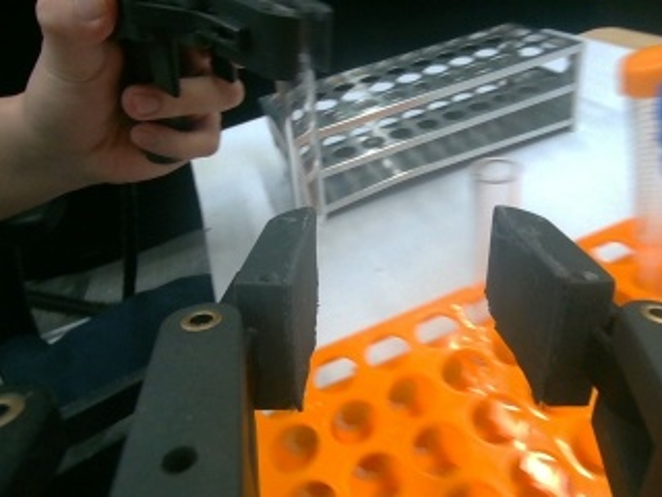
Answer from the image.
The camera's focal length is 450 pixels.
Distance of the surface at (251, 235) from camera < 200 mm? True or false?

false

Report the point-to-point distance between the surface at (191, 239) and the surface at (288, 375).

approx. 1521 mm

The surface at (83, 261) from the surface at (491, 143), distance?

approx. 1493 mm

What's the z-distance of the surface at (288, 375) from the camera?

approx. 82 mm

How far away from the viewer does the surface at (499, 427) sit?

approx. 147 mm

